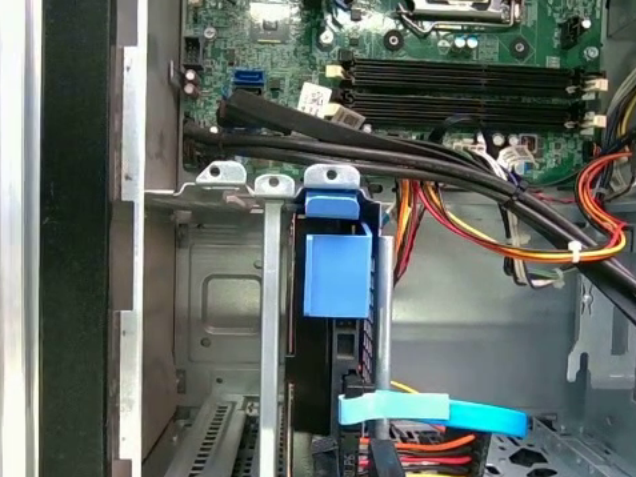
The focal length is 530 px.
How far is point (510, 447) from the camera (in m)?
0.299
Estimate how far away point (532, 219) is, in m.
0.247
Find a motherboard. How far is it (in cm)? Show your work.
Position in the image: (398, 31)
Edges: (183, 54), (600, 54)
Apparent span = 600 - 183 = 417 px
True span ≈ 24.5 cm
Depth = focal length · true span / apparent span = 530 · 24.5 / 417 = 31.1 cm
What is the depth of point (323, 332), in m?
0.171
